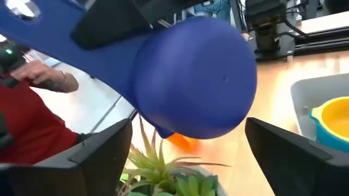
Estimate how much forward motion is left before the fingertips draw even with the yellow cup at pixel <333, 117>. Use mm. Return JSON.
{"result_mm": 141}

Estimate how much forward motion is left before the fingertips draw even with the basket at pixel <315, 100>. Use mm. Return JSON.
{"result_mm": 176}

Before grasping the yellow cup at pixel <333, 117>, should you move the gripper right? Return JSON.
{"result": true}

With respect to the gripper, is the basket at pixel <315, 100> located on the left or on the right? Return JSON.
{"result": "right"}

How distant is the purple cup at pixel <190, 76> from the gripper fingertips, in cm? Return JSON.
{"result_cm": 3.7}

